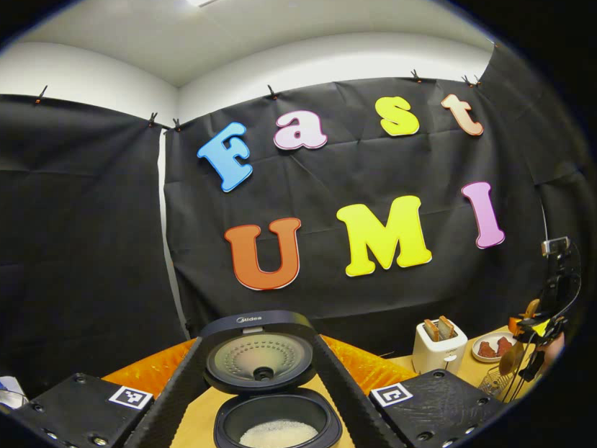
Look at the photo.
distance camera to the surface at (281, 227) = 88.2 cm
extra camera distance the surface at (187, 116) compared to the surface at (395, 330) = 75.8 cm
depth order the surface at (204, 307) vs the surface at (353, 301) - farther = The surface at (204, 307)
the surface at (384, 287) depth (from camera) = 75.5 cm
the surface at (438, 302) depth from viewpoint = 71.5 cm
